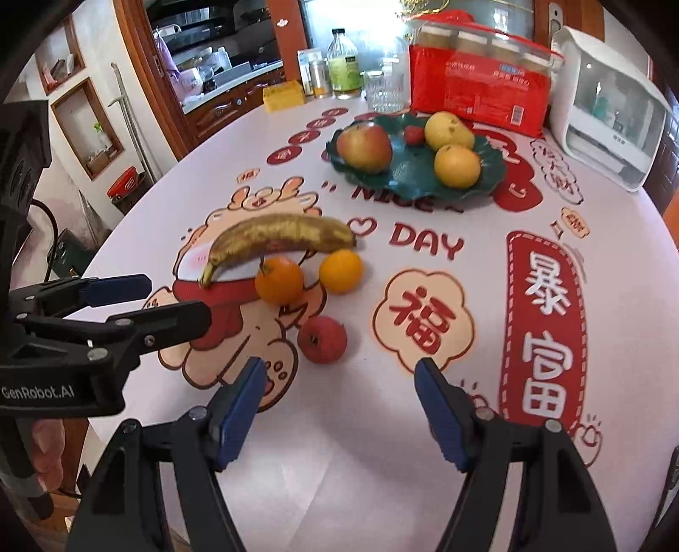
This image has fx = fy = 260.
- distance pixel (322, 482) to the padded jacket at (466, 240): Can't see any padded jacket.
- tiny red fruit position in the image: (414, 135)
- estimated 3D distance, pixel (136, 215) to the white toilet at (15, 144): Not in this picture.
